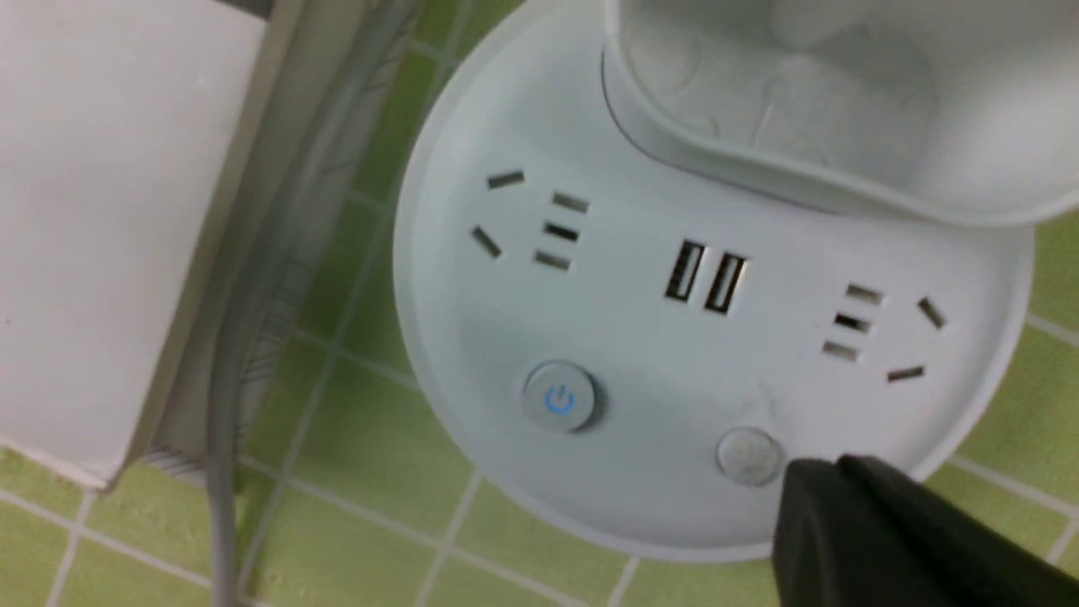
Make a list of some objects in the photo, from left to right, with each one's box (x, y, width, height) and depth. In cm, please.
1. round white power strip: [395, 0, 638, 561]; 16.2 cm
2. white plastic container: [604, 0, 475, 227]; 14.3 cm

